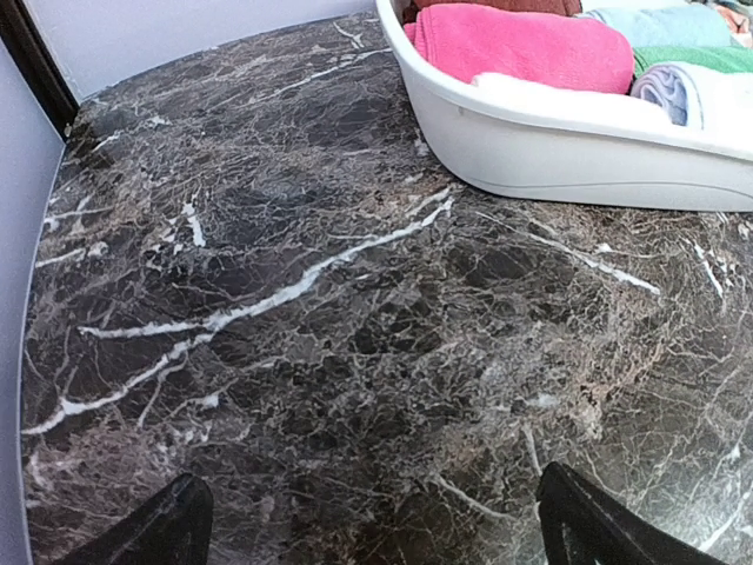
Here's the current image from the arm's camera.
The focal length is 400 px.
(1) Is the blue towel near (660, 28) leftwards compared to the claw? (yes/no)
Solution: No.
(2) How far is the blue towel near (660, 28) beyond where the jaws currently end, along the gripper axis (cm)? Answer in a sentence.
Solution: The gripper's remaining advance to be level with the blue towel near (660, 28) is 24.3 cm.
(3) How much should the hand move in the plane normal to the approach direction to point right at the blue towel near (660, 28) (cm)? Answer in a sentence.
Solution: The in-plane displacement from the gripper axis to the blue towel near (660, 28) amounts to 25.0 cm right and 19.3 cm up.
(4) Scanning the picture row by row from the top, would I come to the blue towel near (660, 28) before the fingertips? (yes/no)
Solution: Yes.
